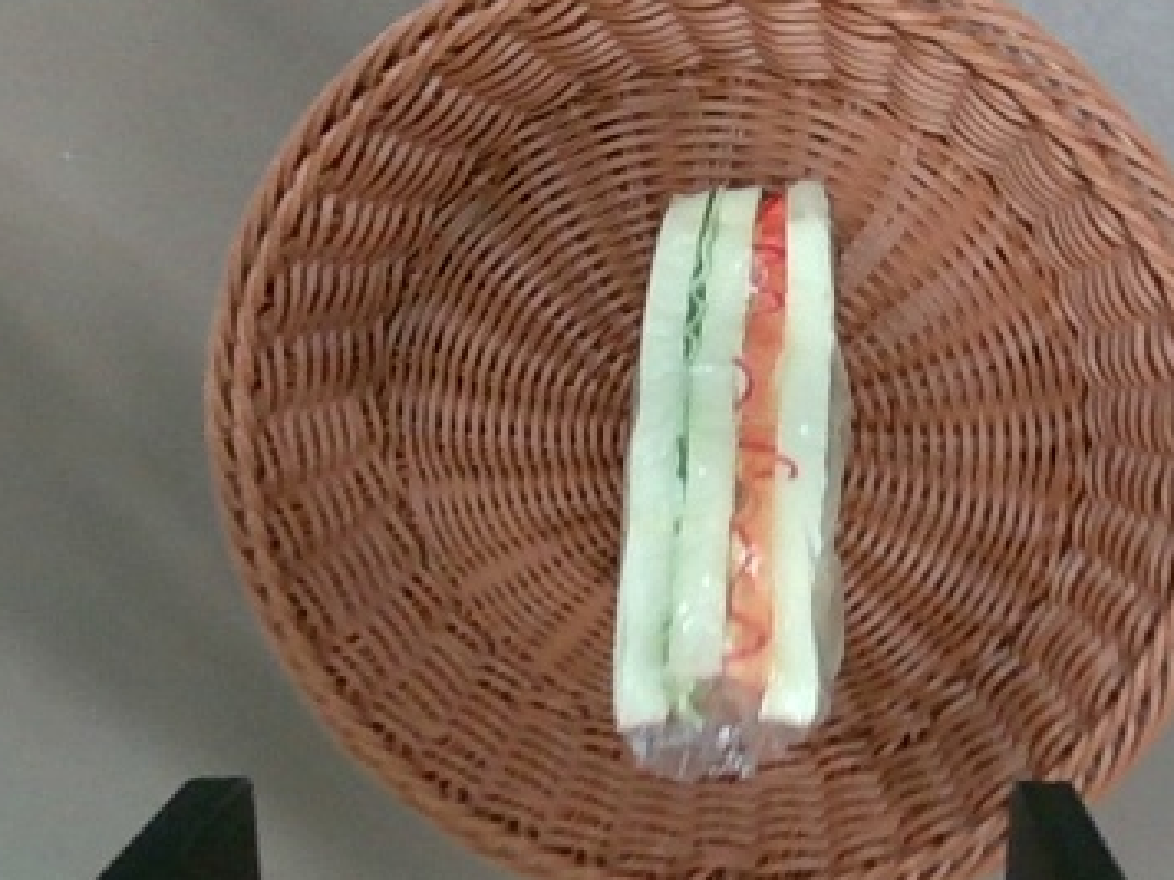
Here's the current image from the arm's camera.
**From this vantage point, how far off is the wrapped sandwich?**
29.5 centimeters or so.

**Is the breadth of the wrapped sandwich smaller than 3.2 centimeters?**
no

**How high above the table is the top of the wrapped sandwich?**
It reaches 13.2 centimeters.

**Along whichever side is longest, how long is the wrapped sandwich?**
Maybe 15.3 centimeters.

